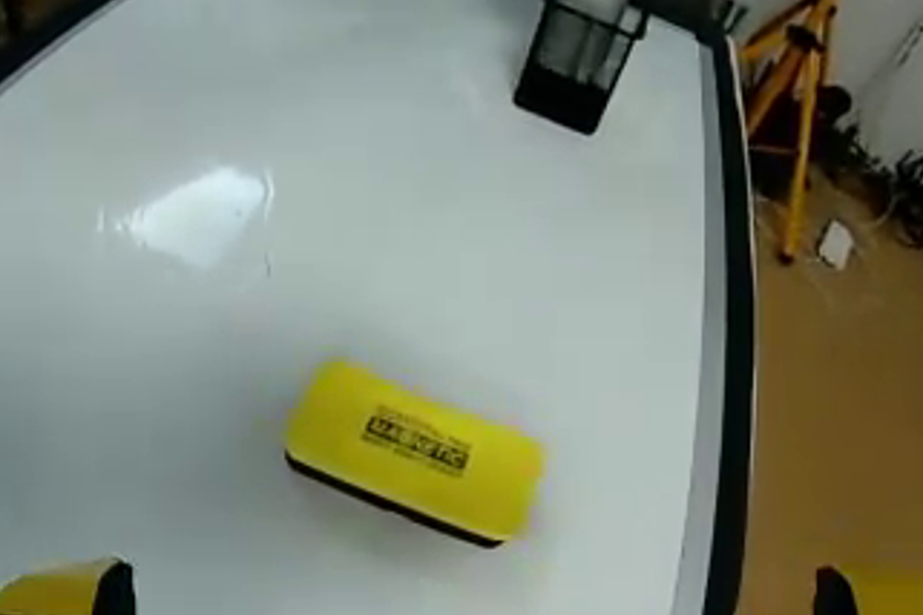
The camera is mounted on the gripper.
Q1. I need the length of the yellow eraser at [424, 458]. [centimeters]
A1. 10.9 cm

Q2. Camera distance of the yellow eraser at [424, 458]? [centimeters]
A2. 25.6 cm

